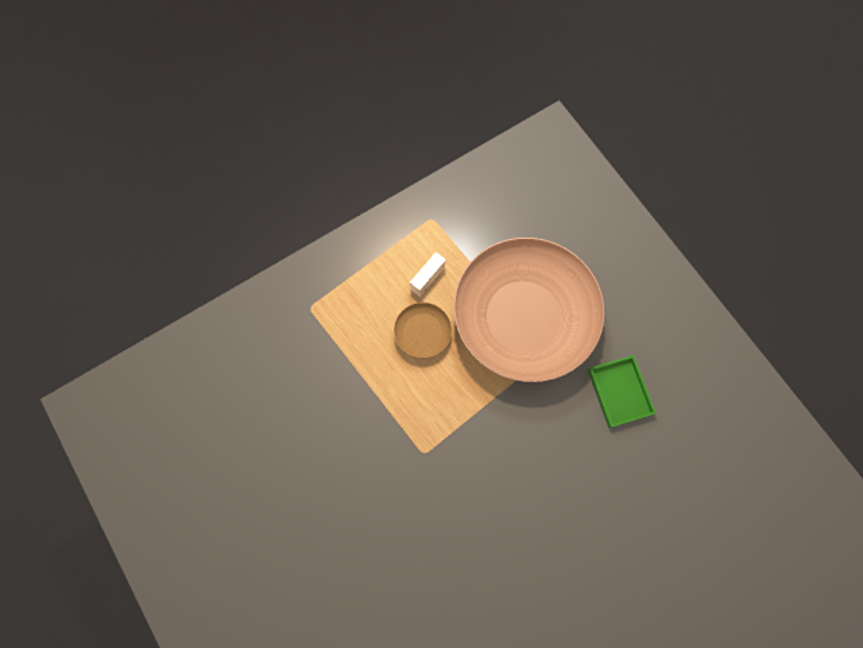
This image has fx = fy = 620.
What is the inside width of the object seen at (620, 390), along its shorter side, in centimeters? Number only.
7.1
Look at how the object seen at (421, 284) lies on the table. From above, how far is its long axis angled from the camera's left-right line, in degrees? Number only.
51
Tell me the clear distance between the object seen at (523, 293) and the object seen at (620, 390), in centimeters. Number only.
3.5
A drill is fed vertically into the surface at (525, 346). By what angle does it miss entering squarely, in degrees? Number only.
2
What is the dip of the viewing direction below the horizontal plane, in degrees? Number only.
74
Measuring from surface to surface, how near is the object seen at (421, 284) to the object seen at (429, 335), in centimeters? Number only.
1.7
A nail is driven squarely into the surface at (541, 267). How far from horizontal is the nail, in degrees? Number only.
58
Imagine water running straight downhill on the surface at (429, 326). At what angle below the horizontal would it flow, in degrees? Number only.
0
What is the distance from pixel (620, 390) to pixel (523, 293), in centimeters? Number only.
22.9
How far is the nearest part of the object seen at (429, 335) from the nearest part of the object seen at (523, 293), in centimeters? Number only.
2.0
